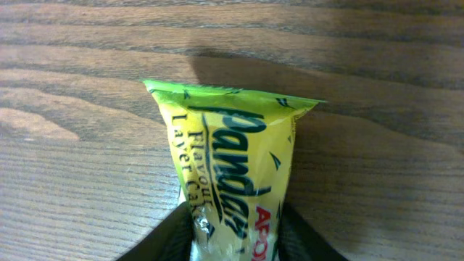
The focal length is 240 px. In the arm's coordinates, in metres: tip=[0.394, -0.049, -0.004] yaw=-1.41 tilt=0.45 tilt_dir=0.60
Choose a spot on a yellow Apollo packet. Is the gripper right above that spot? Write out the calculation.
Yellow Apollo packet: pixel (230, 124)
Going straight down, the gripper lands at: (231, 214)
Offset right in the picture ≈ 0.004 m
Offset up in the picture ≈ 0.038 m
Picture right, in the arm's axes = (cos(yaw), sin(yaw)) = (cos(-1.41), sin(-1.41)) = (0.160, -0.987)
Picture up, in the arm's axes = (-sin(yaw), cos(yaw)) = (0.987, 0.160)
Move = offset right · picture right + offset up · picture up = 0.004 · (0.160, -0.987) + 0.038 · (0.987, 0.160) = (0.038, 0.002) m
Target = tip + move = (0.394, -0.049) + (0.038, 0.002) = (0.432, -0.047) m
Length of the move = √(0.038² + 0.002²) = 0.038 m
Lined up (within 0.02 m)? 0.038 ≥ 0.02, so no
